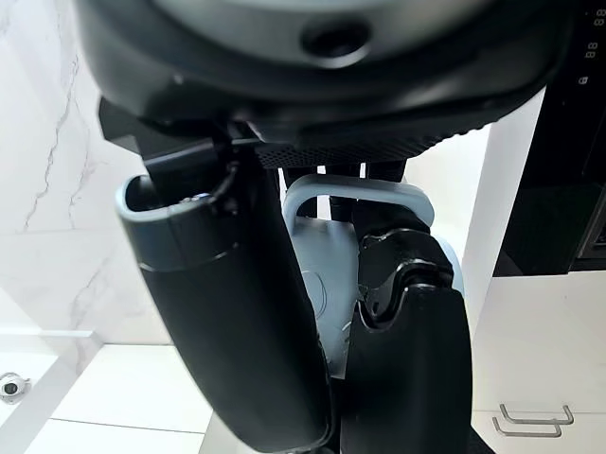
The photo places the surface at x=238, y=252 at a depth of 61 mm.
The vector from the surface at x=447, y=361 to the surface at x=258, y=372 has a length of 53 mm.
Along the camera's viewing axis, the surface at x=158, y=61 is 44 mm out.
